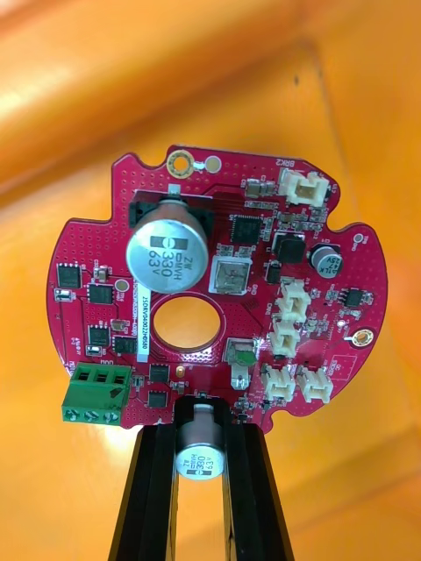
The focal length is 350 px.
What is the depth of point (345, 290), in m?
0.11
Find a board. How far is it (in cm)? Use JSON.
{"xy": [219, 298], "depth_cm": 11.1}
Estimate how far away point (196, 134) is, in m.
0.13
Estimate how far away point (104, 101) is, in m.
0.12
